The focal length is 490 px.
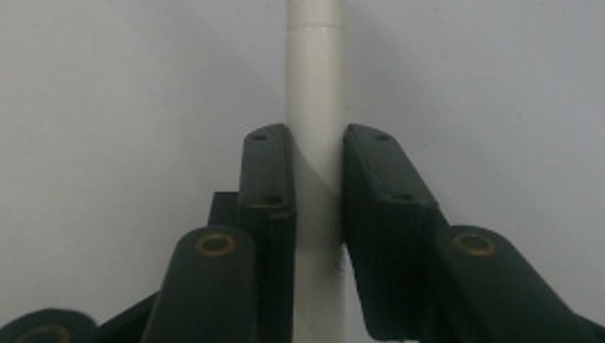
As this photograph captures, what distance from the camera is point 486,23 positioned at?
174 millimetres

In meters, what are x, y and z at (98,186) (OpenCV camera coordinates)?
(-0.060, 0.004, 0.141)

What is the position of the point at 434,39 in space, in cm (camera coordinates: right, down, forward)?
(4.5, -4.5, 16.9)

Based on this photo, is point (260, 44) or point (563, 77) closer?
point (260, 44)

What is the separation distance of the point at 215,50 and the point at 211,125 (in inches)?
0.95

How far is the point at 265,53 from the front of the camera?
15.6 cm

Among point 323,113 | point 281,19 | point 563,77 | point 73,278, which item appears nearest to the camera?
point 323,113

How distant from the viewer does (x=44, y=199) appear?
0.14m

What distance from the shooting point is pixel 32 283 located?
0.442 ft

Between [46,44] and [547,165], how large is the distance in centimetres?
16.8

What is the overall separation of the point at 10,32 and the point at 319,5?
102mm

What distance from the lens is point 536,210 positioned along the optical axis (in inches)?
6.72

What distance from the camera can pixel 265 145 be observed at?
3.61 inches

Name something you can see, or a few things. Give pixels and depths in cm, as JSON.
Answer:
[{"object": "white pen", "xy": [312, 34], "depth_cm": 9.5}]

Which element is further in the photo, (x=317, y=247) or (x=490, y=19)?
(x=490, y=19)

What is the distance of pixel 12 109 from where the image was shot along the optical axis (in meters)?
0.14

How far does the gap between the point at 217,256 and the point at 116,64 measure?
10.1 centimetres

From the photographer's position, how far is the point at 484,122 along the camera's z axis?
0.558 ft
